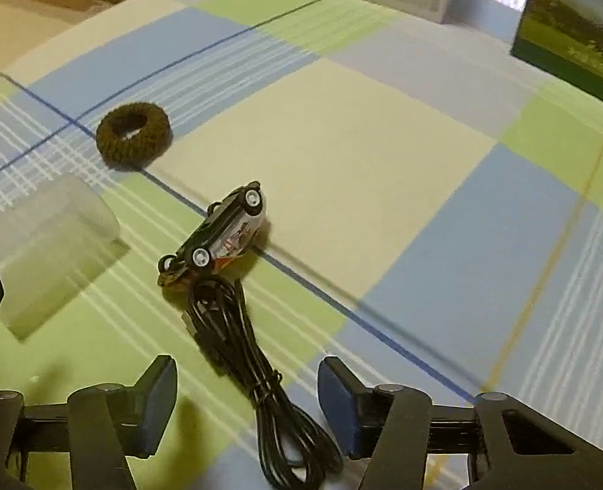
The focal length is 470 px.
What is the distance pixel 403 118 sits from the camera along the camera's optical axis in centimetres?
30.7

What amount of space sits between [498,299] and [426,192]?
7.5cm

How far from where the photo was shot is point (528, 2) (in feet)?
1.13

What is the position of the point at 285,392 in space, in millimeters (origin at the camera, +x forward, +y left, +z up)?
(186, 6, -60)

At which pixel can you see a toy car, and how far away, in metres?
[223, 236], 0.204 metres

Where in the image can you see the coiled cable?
(266, 417)

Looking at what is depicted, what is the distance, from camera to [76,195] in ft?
0.67

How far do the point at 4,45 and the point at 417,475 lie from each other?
121.8 cm

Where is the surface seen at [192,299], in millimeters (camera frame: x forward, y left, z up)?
(189, 44, -22)

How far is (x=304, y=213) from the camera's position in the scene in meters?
0.25

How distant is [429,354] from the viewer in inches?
7.98

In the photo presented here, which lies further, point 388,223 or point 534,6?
point 534,6

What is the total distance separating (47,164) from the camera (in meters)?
0.26

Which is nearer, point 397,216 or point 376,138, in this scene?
point 397,216

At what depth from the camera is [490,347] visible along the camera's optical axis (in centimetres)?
20.7

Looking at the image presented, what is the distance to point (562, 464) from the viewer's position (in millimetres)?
63

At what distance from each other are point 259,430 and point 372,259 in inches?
4.04

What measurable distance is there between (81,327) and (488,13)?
19.25 inches

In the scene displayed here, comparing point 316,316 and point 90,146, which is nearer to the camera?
point 316,316
